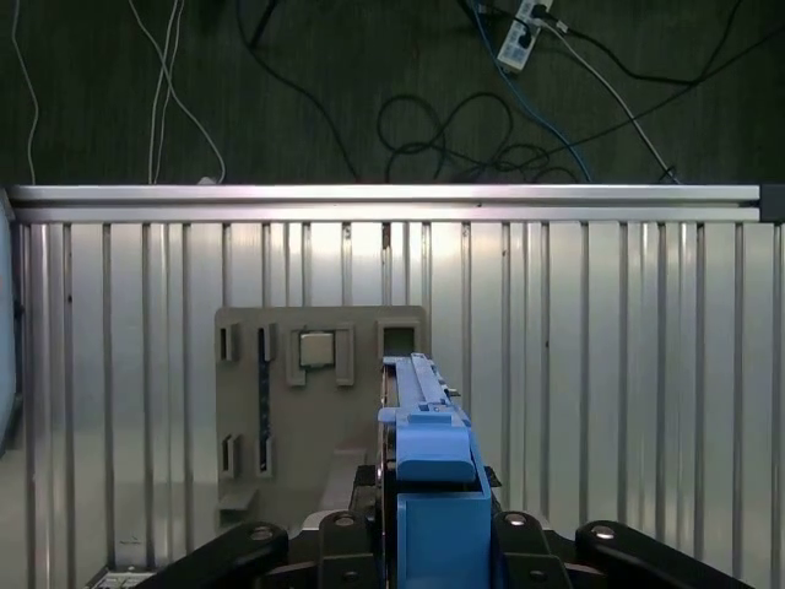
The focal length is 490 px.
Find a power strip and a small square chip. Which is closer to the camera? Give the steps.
Power strip: pixel (519, 28), depth ~ 130.9 cm
Small square chip: pixel (317, 350), depth ~ 47.0 cm
Compare the depths: 47.0 < 130.9
Answer: small square chip
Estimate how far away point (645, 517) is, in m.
0.49
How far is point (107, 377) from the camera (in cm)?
48.5
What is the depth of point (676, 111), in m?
1.35
